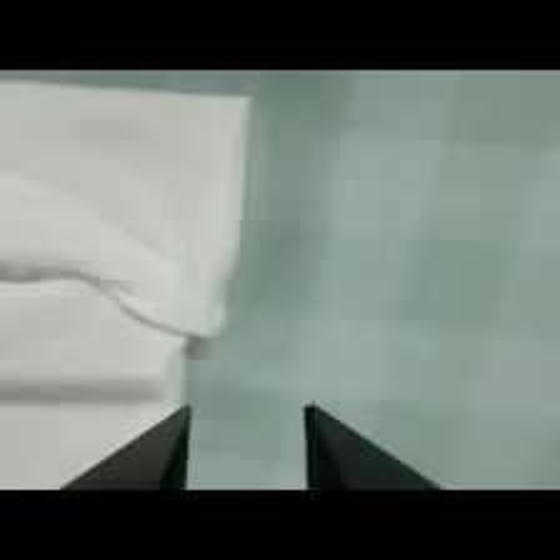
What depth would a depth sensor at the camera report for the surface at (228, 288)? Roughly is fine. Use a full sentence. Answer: In camera coordinates, the surface at (228, 288) has a depth of 27 cm.
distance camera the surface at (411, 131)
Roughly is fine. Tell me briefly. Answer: The surface at (411, 131) sits 24 cm from the camera.
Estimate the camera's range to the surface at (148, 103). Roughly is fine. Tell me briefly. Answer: The scene depth at the surface at (148, 103) is 25 cm.
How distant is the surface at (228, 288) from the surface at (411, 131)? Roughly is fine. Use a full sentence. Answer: The straight-line distance between the surface at (411, 131) and the surface at (228, 288) is 11 cm.
